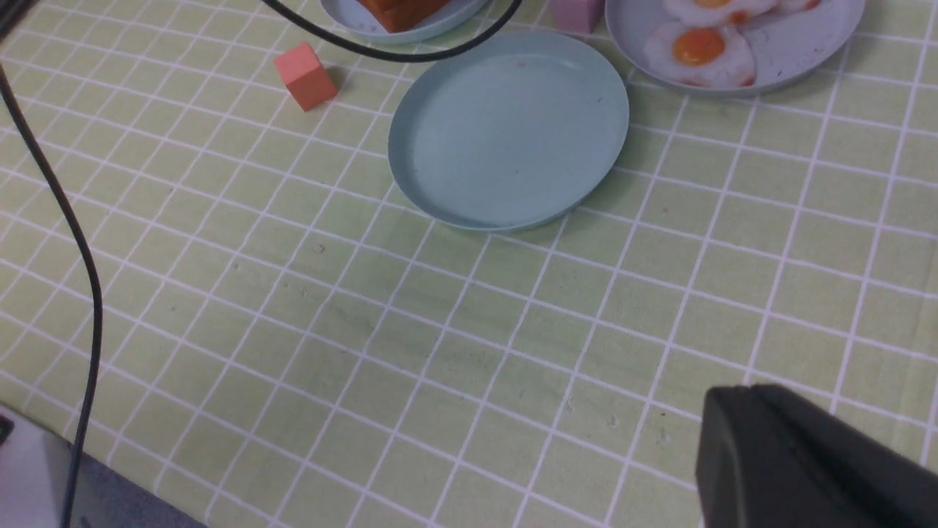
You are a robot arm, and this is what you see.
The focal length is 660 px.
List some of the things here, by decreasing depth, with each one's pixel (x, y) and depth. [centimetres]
- orange cube: [307, 80], 57.2 cm
- light blue plate: [511, 131], 52.7 cm
- fried egg: [721, 57], 49.9 cm
- gray plate: [785, 49], 49.2 cm

